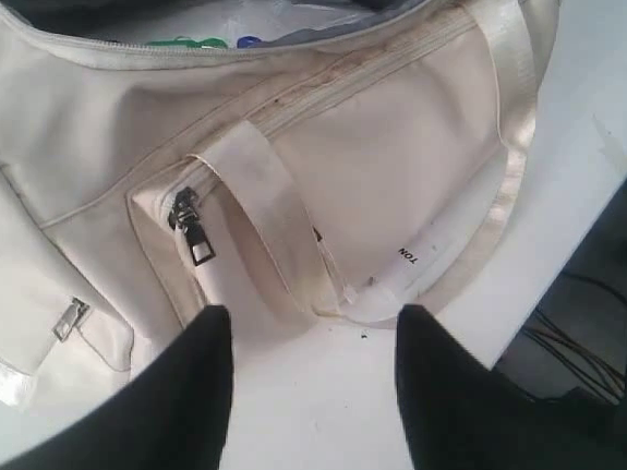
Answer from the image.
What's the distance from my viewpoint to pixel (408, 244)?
approx. 41.2 cm
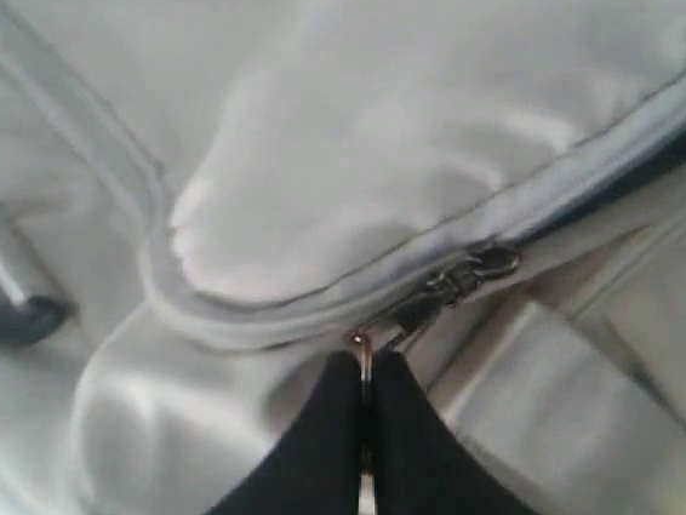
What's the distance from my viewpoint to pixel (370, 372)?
approx. 10.7 cm
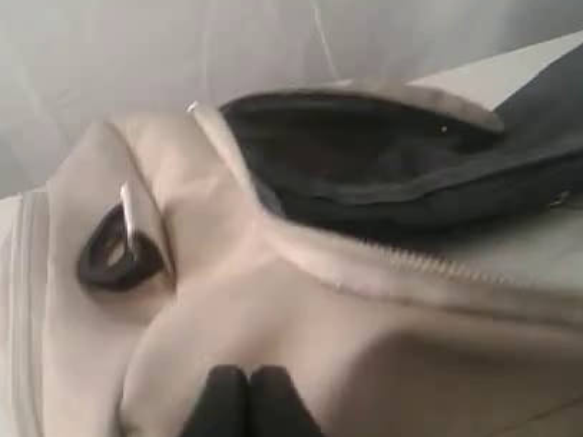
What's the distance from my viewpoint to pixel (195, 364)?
approx. 14.9 cm
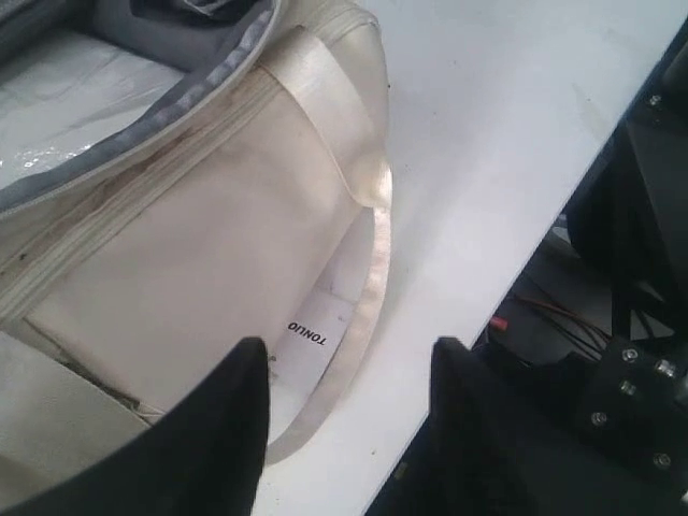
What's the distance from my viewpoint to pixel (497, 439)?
approx. 7.7 cm
